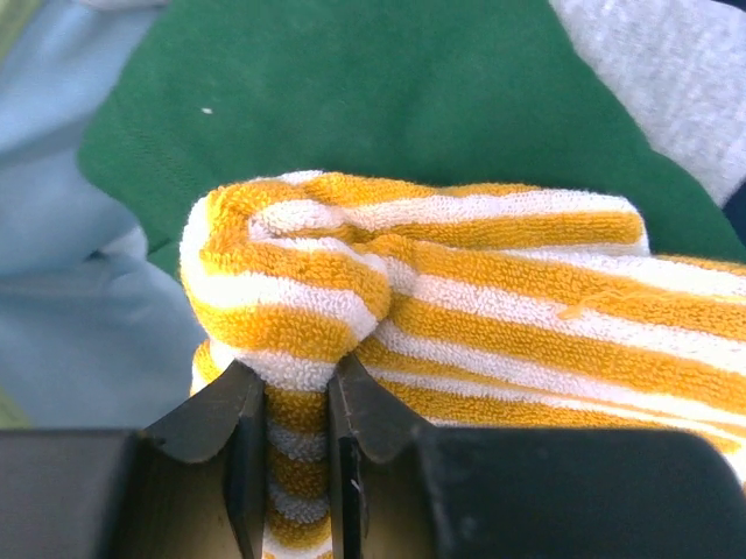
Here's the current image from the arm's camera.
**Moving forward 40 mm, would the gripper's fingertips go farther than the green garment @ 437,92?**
No

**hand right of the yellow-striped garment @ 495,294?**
No

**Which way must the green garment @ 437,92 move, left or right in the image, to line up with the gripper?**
Left

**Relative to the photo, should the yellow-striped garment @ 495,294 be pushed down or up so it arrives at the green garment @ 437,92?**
Up

